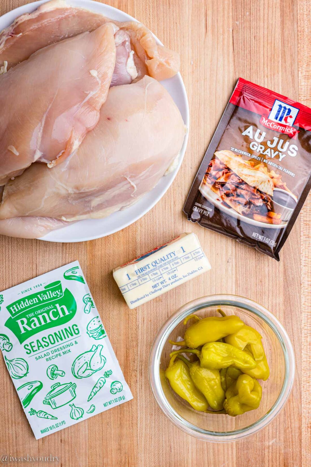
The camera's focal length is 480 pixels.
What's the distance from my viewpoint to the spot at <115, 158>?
Depth: 37.9 centimetres.
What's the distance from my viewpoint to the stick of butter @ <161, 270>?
Depth: 42.1 centimetres.
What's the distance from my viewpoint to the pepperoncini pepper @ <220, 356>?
Depth: 40.8 centimetres.
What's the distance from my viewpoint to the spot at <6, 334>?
Depth: 43.8 centimetres.
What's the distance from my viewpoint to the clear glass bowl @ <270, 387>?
Depth: 43.8 centimetres.
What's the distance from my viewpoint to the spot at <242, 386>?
Depth: 40.7 centimetres.
